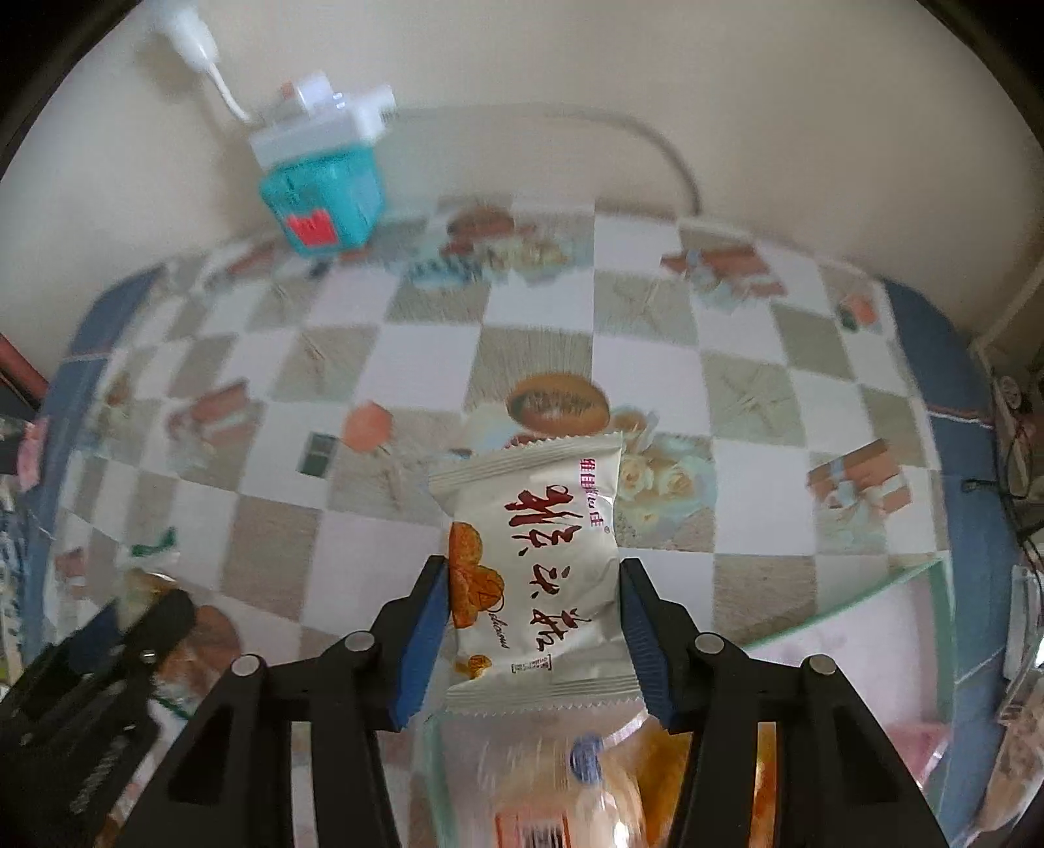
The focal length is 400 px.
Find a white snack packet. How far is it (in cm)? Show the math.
Location: (534, 560)
Edges: (450, 580), (618, 567)
Span in the image = sqrt((618 - 450)^2 + (580 - 567)^2) = 169 px
True span: about 4.6 cm
Depth = focal length * true span / span in the image = 400 * 4.6 / 169 = 10.9 cm
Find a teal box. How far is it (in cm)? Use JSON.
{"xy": [327, 198], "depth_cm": 21.5}
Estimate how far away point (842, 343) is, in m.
0.226
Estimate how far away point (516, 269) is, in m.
0.251
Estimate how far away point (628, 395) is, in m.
0.210
